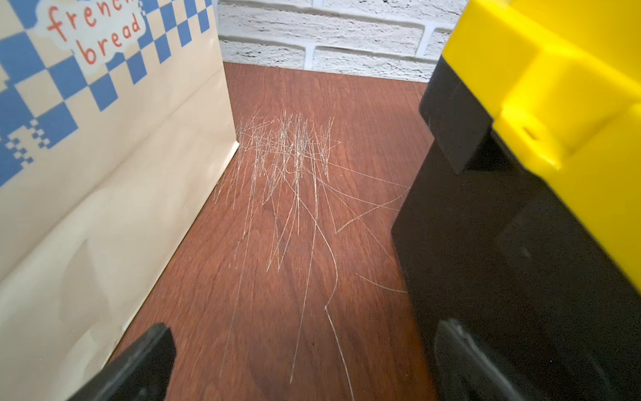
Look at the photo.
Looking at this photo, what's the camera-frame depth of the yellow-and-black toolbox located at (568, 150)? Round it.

Estimated at 0.08 meters.

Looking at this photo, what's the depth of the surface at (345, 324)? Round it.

Estimated at 0.17 meters.

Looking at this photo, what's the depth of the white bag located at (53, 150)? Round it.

Estimated at 0.10 meters.

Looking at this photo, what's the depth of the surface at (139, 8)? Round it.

Estimated at 0.12 meters.

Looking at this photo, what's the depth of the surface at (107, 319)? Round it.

Estimated at 0.14 meters.

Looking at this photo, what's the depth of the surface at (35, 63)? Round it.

Estimated at 0.09 meters.

